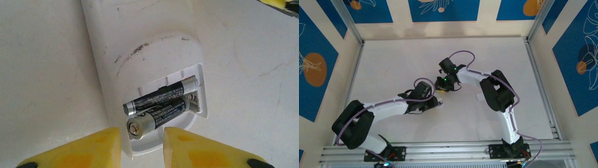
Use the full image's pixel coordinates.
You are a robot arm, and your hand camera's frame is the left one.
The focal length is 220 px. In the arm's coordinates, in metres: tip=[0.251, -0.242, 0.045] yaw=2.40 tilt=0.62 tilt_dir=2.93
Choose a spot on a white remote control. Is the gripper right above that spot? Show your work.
White remote control: pixel (138, 22)
Going straight down, the gripper lands at: (135, 132)
Offset right in the image: about 0.005 m
Offset up in the image: about 0.048 m
Image right, in the arm's axes = (cos(yaw), sin(yaw)) = (cos(2.40), sin(2.40)) = (-0.737, 0.675)
Image up, in the arm's axes = (-sin(yaw), cos(yaw)) = (-0.675, -0.737)
Move = offset right * image right + offset up * image up = 0.005 * (-0.737, 0.675) + 0.048 * (-0.675, -0.737) = (-0.036, -0.032) m
Target = tip + move = (0.251, -0.242) + (-0.036, -0.032) = (0.215, -0.274) m
Distance to move = sqrt((-0.036)^2 + (-0.032)^2) = 0.048 m
Lined up (within 0.02 m)? 0.048 >= 0.02, so no
